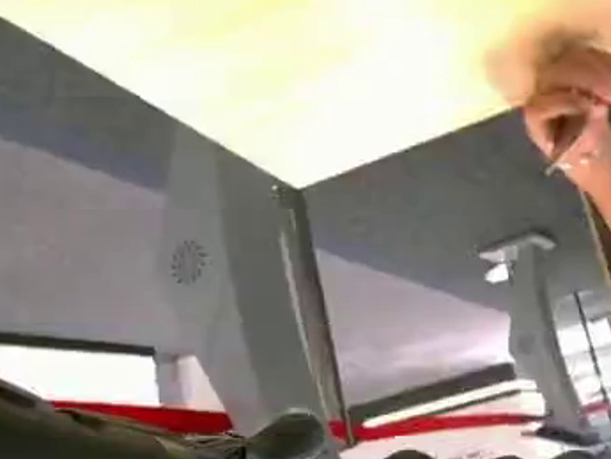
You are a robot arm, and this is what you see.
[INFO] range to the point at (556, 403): 349.0cm.
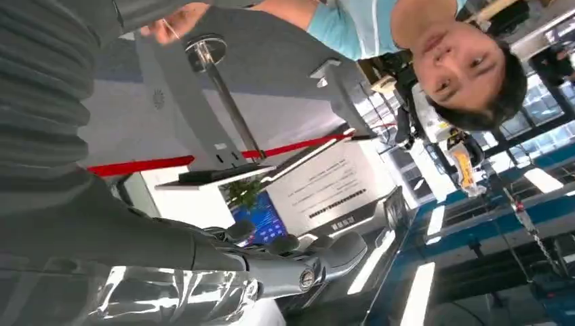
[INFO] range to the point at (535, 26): 220.8cm.
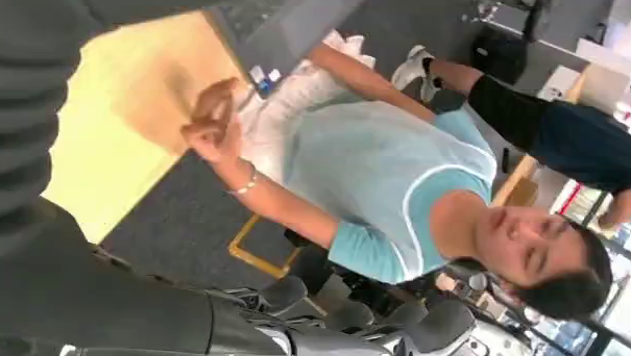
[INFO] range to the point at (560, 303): 69.0cm.
